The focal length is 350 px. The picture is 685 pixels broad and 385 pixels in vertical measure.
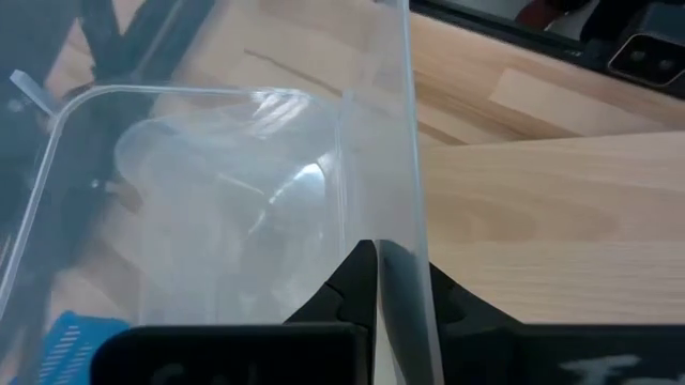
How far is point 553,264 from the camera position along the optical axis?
0.741 ft

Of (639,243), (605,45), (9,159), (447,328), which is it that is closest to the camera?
(447,328)

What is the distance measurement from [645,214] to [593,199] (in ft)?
0.099

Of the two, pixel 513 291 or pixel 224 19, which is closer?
pixel 513 291

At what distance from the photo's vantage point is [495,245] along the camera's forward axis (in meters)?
0.237

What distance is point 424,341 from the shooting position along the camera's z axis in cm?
6.5

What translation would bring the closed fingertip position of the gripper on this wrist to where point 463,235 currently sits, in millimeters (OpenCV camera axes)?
(73, 9, 134)

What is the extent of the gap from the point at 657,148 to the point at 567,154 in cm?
5.2

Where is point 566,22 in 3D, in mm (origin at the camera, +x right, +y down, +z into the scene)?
(189, -148, 293)

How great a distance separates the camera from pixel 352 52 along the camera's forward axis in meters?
0.342

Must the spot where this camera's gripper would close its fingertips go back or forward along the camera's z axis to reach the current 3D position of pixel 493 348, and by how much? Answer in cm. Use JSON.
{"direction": "back", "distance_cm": 6.9}

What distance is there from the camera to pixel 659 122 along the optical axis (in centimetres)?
26.1

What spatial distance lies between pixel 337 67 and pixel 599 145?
0.759 ft

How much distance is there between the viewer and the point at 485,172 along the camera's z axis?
9.76 inches

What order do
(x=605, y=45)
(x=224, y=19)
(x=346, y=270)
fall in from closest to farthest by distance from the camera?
(x=346, y=270)
(x=605, y=45)
(x=224, y=19)

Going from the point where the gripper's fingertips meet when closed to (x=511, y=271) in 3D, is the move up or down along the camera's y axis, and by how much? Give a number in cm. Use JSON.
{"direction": "down", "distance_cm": 3.1}

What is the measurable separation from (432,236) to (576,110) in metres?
0.161

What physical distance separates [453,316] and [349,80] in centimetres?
30.7

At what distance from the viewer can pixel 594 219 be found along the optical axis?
22.5 cm

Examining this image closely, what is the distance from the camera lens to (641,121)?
264 mm

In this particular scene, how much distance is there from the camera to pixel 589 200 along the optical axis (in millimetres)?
228

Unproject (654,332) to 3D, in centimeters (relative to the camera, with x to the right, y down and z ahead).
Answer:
(3.2, 1.4, 3.5)

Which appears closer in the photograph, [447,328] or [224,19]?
[447,328]

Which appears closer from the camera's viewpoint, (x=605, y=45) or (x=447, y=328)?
(x=447, y=328)

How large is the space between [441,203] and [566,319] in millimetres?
107

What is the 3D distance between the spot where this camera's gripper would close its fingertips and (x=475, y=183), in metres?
0.164

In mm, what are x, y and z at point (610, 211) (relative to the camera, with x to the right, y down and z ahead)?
(173, 10, 223)
